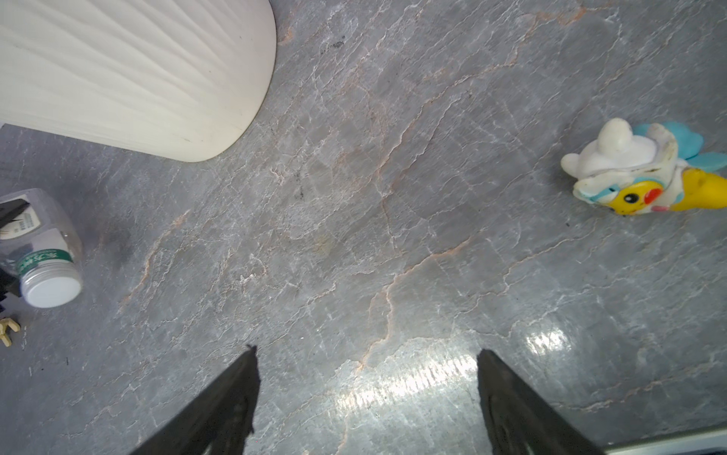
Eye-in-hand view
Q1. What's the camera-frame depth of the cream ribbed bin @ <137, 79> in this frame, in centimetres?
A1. Approximately 18.3 centimeters.

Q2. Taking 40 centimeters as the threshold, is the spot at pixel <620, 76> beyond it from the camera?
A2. No.

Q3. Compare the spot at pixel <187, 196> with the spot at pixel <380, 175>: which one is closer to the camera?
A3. The spot at pixel <380, 175>.

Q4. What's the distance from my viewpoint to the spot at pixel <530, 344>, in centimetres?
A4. Approximately 17.8 centimeters.

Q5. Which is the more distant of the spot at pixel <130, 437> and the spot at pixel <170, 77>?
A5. The spot at pixel <130, 437>.

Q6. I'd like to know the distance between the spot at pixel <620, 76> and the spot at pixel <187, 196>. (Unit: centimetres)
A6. Approximately 42.1 centimeters.

